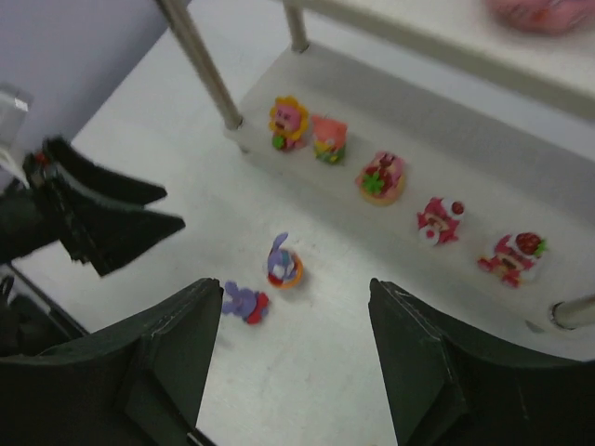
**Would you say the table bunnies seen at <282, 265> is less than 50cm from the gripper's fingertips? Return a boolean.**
True

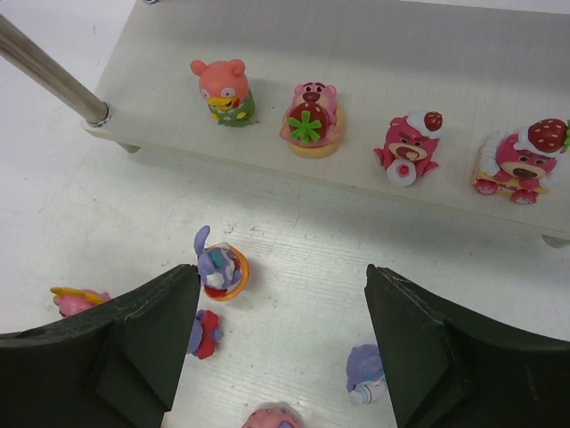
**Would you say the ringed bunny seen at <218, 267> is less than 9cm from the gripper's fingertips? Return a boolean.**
False

